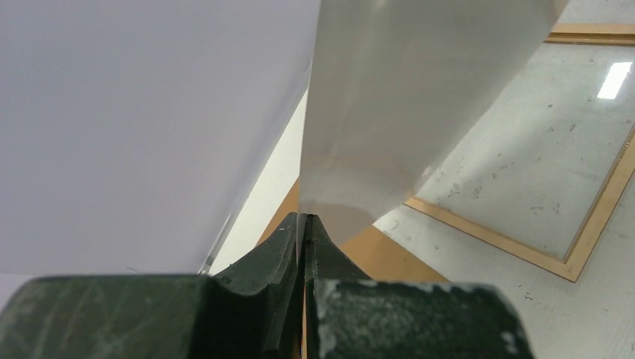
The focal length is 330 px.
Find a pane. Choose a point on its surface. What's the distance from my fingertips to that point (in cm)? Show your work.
Where the fingertips would meet: at (304, 220), depth ~ 14.9 cm
Pane: at (519, 177), depth ~ 45.4 cm
Ahead = object depth - fingertip depth = 45.4 - 14.9 = 30.5 cm
Right of the fingertips ~ 29.3 cm
Down from the fingertips ~ -2.5 cm
Total distance = sqrt(ahead**2 + right**2 + down**2) = sqrt(30.5**2 + 29.3**2 + (-2.5)**2) = 42.4 cm
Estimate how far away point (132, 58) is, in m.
0.56
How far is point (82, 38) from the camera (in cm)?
50.8
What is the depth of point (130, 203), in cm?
65.9
